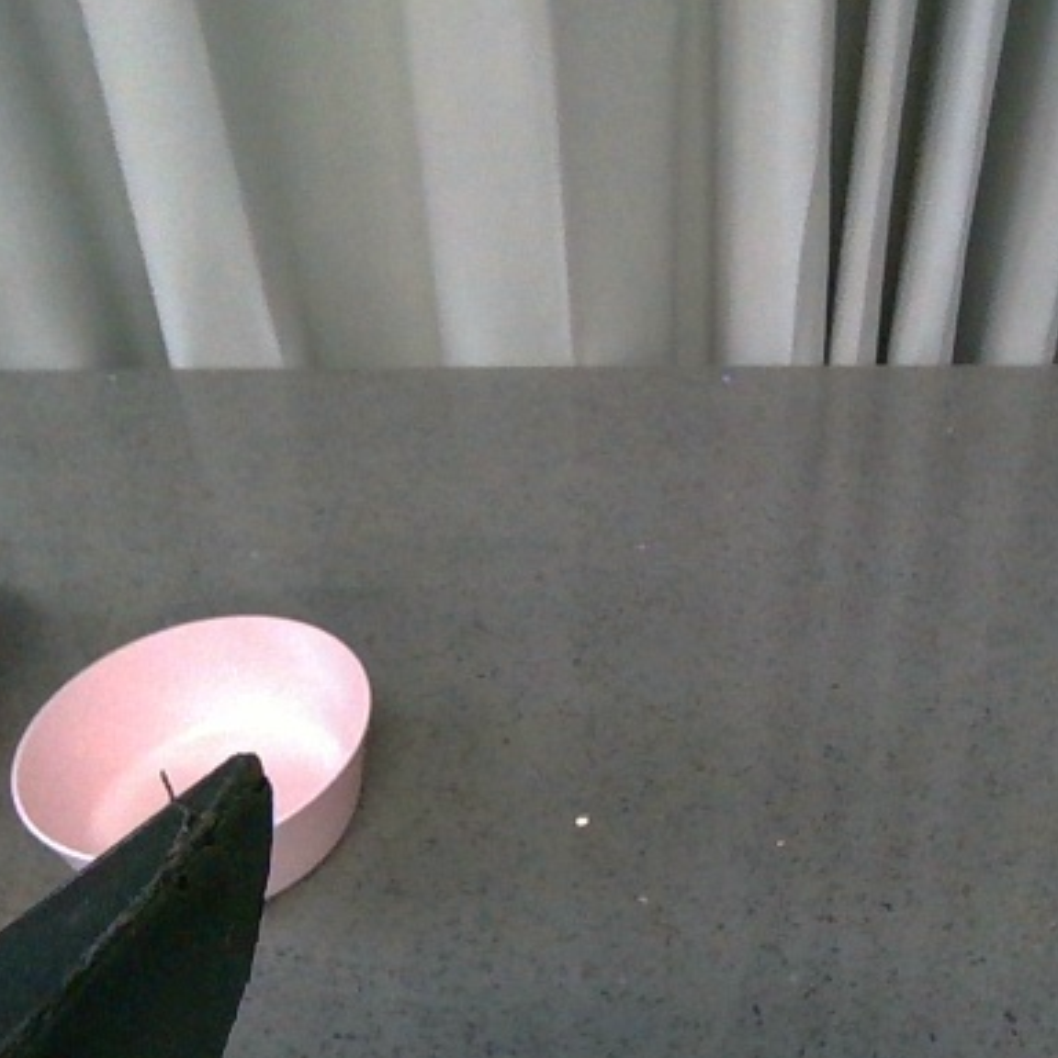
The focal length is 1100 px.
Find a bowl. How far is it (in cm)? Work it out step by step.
Location: (196, 692)
Edge pixels: (33, 720), (360, 770)
Apparent span = sqrt((360 - 33)^2 + (770 - 720)^2) = 331 px
Physical span: about 11.9 cm
Depth = focal length * physical span / apparent span = 1100 * 11.9 / 331 = 39.5 cm
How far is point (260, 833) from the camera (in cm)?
9.7
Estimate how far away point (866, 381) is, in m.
0.712
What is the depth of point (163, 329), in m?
0.723
